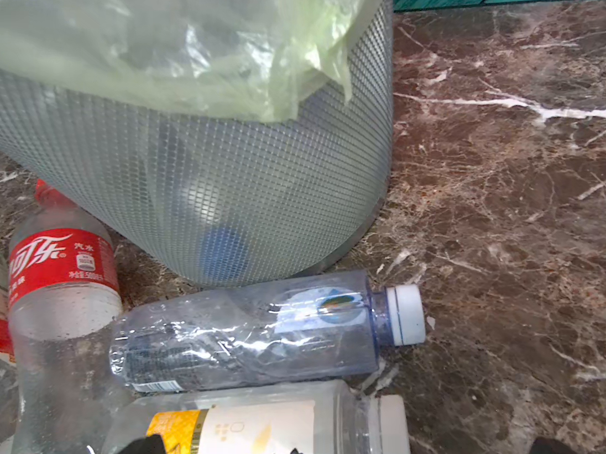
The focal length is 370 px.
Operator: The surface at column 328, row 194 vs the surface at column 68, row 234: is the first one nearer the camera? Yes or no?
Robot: yes
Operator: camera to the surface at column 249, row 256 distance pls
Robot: about 23.6 centimeters
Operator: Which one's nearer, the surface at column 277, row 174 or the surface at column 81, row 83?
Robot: the surface at column 81, row 83
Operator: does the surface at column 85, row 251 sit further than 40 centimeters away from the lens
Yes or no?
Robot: no
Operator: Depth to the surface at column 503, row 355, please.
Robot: about 20.8 centimeters
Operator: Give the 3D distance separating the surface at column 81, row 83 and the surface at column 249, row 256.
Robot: about 14.5 centimeters
